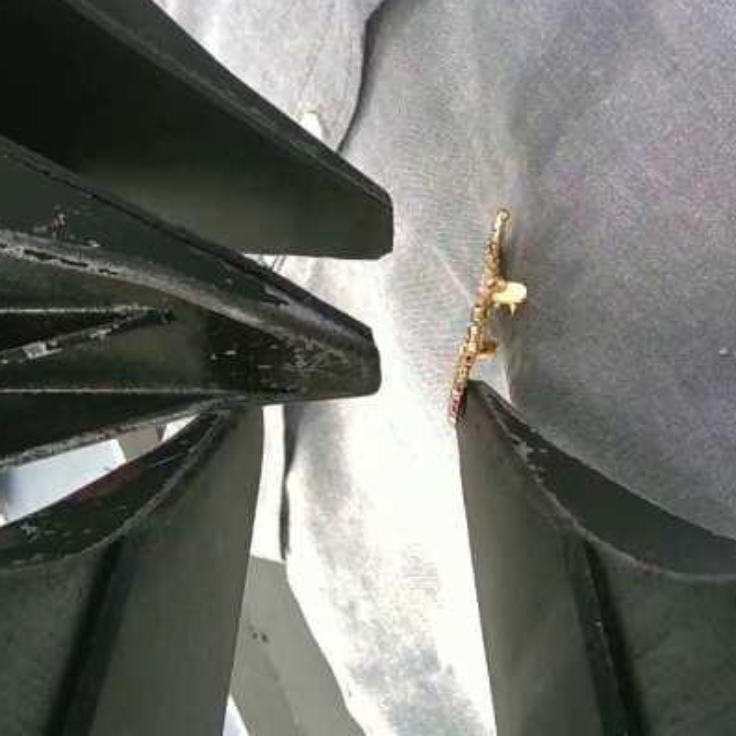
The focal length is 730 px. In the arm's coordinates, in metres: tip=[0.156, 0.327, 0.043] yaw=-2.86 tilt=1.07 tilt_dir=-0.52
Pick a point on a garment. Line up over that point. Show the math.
Garment: at (694, 58)
Where the gripper would land: (359, 395)
Error right in the picture ≈ 0.052 m
Error up in the picture ≈ 0.064 m
Picture right, in the arm's axes = (cos(yaw), sin(yaw)) = (cos(-2.86), sin(-2.86)) = (-0.961, -0.278)
Picture up, in the arm's axes = (-sin(yaw), cos(yaw)) = (0.278, -0.961)
Move = error right × picture right + error up × picture up = 0.052 × (-0.961, -0.278) + 0.064 × (0.278, -0.961) = (-0.032, -0.076) m
Goal = tip + move = (0.156, 0.327) + (-0.032, -0.076) = (0.124, 0.251) m
Distance to move = √((-0.032)² + (-0.076)²) = 0.082 m
Lined up before the move (within 0.02 m)? 0.082 ≥ 0.02, so no
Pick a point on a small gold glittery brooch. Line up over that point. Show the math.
Small gold glittery brooch: at (495, 291)
Where the gripper would land: (359, 395)
Error right in the picture ≈ 0.014 m
Error up in the picture ≈ 0.021 m
Picture right, in the arm's axes = (cos(yaw), sin(yaw)) = (cos(-2.86), sin(-2.86)) = (-0.961, -0.278)
Picture up, in the arm's axes = (-sin(yaw), cos(yaw)) = (0.278, -0.961)
Move = error right × picture right + error up × picture up = 0.014 × (-0.961, -0.278) + 0.021 × (0.278, -0.961) = (-0.008, -0.024) m
Goal = tip + move = (0.156, 0.327) + (-0.008, -0.024) = (0.148, 0.303) m
Distance to move = √((-0.008)² + (-0.024)²) = 0.025 m
Lined up before the move (within 0.02 m)? 0.025 ≥ 0.02, so no
